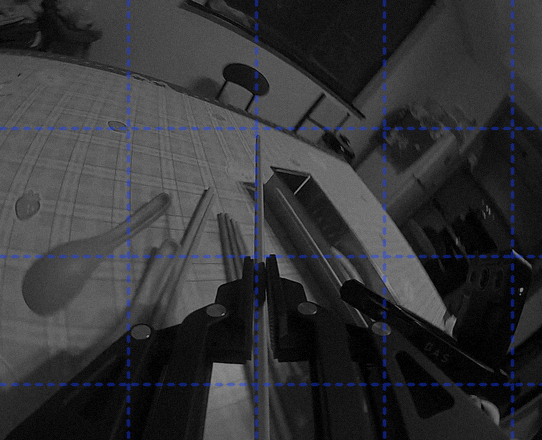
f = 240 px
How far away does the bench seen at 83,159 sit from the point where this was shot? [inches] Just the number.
6.8
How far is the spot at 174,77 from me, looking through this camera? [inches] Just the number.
38.0
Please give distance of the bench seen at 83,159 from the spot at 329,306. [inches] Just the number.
12.0
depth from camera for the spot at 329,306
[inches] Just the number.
10.1
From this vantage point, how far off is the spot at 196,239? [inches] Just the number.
8.1
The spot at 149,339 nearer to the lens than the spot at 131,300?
Yes.
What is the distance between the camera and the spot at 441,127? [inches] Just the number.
56.5
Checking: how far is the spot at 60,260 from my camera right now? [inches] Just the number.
4.0
